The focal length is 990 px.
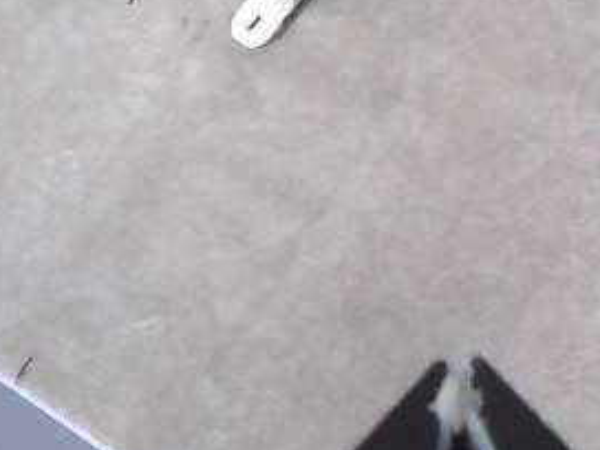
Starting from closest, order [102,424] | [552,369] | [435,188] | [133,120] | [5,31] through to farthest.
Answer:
1. [552,369]
2. [435,188]
3. [102,424]
4. [133,120]
5. [5,31]

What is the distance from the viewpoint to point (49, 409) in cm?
37.0

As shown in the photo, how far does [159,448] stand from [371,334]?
0.264ft

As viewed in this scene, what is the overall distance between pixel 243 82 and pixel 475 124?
100mm

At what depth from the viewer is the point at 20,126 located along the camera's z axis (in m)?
0.434

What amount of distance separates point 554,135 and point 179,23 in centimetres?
17.3

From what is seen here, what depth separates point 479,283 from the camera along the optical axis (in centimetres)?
31.3

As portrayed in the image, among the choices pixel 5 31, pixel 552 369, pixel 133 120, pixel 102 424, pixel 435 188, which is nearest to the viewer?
pixel 552 369

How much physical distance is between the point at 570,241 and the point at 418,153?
65mm

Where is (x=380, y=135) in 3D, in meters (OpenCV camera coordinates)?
(0.028, -0.032, 0.353)

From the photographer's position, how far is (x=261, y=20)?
0.392 meters

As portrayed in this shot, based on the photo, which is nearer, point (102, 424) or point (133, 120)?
point (102, 424)

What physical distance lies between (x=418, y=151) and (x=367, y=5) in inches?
2.75

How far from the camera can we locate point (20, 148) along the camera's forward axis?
0.429 meters

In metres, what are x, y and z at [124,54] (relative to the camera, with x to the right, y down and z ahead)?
(-0.071, -0.071, 0.425)

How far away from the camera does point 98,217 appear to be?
0.396 m

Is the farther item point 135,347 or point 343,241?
point 135,347

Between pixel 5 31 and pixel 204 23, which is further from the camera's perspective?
pixel 5 31

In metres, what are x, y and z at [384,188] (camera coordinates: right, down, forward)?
(0.029, -0.013, 0.343)

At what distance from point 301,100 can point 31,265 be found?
0.396ft

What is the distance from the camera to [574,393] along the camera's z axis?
0.939 feet

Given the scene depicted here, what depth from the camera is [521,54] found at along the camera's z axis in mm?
339

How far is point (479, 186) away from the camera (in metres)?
0.327
